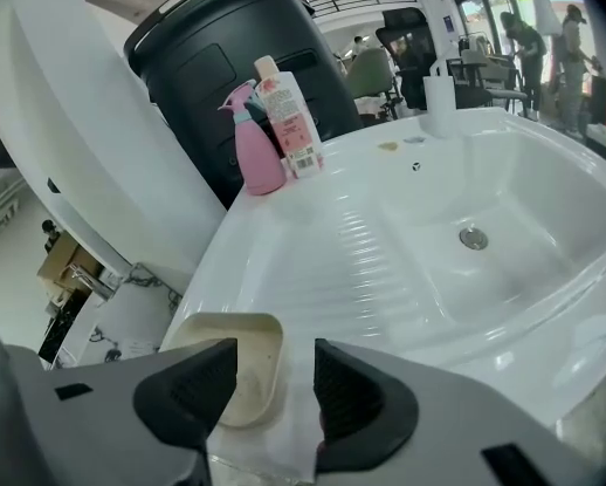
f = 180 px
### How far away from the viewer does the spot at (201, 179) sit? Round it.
around 44cm

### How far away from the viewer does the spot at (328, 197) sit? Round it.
around 25cm

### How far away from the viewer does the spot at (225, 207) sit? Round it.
around 55cm

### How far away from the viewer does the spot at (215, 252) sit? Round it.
around 22cm

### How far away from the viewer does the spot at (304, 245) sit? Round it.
around 19cm

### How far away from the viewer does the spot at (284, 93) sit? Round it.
around 23cm

